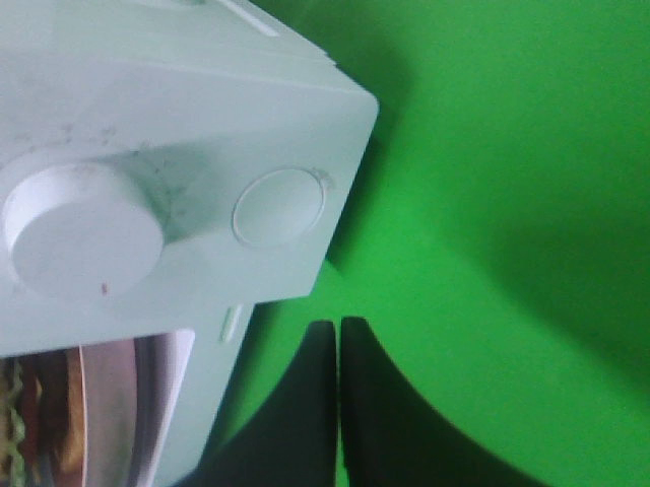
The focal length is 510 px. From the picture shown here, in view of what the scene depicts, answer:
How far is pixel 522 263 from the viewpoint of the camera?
14.7 centimetres

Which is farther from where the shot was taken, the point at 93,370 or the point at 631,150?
the point at 93,370

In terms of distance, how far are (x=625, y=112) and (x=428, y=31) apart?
0.231 feet

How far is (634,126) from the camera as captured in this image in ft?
0.389

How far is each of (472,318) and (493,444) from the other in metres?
0.039

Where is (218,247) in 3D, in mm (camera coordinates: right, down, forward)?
(-35, 7, 166)

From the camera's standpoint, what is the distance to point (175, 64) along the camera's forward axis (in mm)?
132

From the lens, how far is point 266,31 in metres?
0.197

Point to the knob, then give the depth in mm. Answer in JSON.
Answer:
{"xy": [82, 238], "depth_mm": 125}

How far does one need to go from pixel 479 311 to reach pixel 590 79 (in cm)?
7.3

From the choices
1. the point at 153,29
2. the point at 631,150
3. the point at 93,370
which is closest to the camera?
the point at 631,150

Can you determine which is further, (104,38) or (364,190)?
(364,190)

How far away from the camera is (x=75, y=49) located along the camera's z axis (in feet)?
0.388

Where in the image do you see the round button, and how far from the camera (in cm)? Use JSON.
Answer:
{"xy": [279, 206], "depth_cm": 16.9}

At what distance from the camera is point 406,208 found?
0.181 meters

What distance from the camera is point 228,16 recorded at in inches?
7.83

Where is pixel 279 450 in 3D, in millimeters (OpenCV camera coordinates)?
(-6, 30, 67)

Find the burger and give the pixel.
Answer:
(15, 430)

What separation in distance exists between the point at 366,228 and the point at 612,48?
104 millimetres

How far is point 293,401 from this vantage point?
81mm
